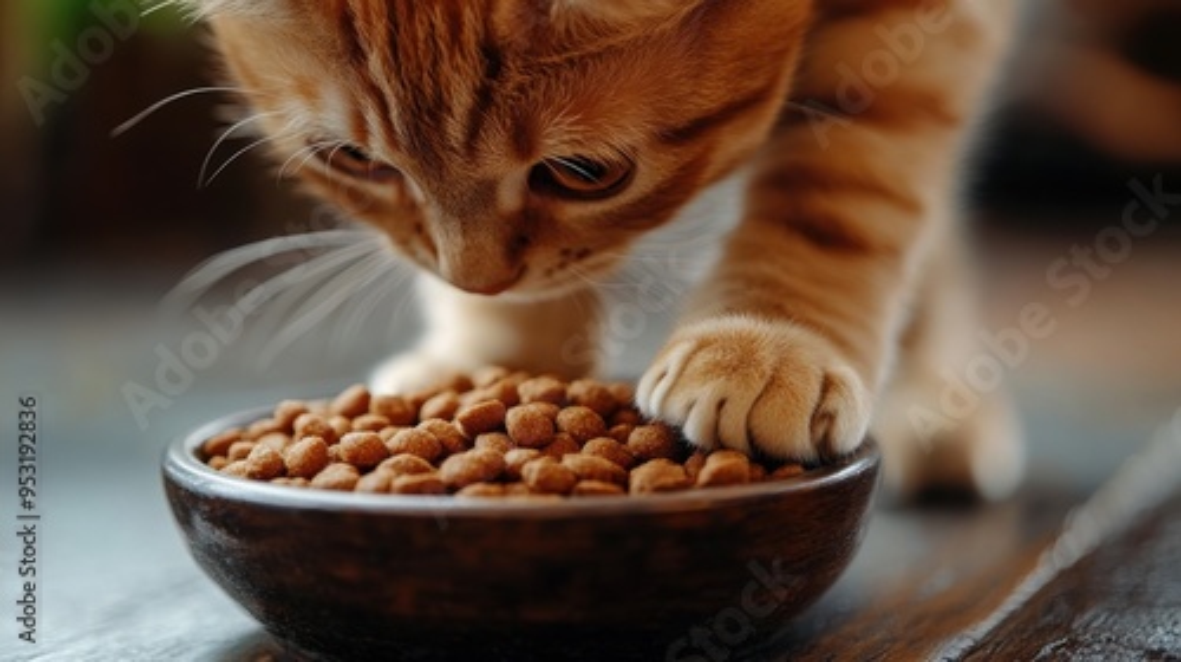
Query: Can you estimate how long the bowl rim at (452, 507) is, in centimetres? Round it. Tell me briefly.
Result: The longest side of the bowl rim at (452, 507) is approximately 12 centimetres.
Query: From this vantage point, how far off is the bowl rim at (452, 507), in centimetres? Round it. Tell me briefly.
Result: The bowl rim at (452, 507) has a depth from the camera of 31 centimetres.
